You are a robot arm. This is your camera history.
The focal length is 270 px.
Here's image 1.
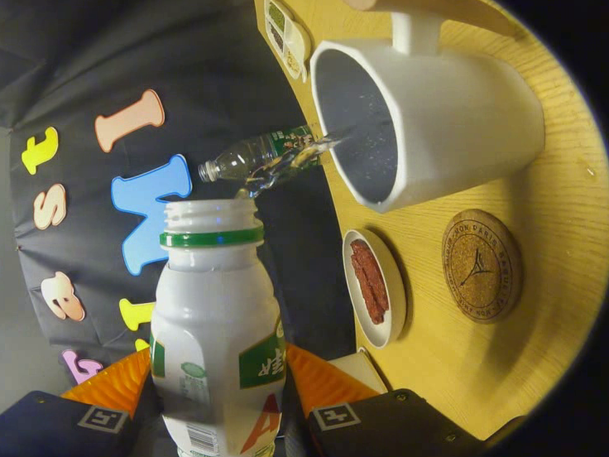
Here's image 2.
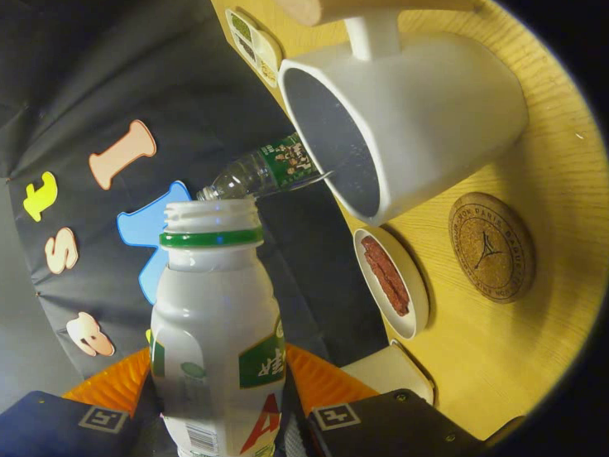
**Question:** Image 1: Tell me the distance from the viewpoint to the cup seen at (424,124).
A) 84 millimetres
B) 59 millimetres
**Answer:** B

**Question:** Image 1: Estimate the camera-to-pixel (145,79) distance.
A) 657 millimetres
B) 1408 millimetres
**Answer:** A

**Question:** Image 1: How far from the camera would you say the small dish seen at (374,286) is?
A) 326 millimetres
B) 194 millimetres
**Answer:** A

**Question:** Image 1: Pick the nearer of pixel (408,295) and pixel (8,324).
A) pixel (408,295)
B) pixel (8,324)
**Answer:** A

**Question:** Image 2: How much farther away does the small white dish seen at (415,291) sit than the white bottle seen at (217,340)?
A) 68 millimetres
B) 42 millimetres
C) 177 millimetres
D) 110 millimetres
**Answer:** C

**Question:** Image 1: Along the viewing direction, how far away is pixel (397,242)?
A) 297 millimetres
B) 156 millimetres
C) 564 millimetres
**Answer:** A

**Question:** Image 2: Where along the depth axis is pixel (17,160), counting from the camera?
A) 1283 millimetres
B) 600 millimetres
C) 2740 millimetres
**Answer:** B

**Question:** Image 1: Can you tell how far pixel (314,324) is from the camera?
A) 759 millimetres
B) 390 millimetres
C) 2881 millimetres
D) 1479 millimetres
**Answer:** A

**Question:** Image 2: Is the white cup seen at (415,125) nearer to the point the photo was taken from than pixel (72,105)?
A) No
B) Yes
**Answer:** B

